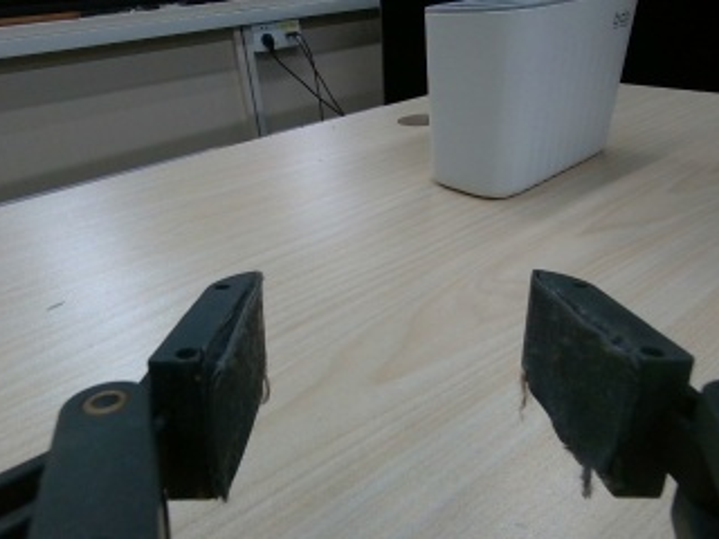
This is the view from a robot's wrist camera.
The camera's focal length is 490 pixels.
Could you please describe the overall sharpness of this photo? Slightly soft and grainy
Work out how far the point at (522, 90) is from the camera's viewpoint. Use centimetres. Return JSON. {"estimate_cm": 27.8}
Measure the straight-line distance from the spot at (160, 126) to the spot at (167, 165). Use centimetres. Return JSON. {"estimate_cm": 118.7}
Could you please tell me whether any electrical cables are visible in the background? Yes, black cables at an outlet
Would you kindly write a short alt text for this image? An open black gripper hovers over a light wood-grain table with a white container standing on it.
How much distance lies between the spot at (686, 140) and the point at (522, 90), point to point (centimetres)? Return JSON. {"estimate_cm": 20.5}
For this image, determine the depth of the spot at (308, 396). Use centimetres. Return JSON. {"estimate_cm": 18.1}
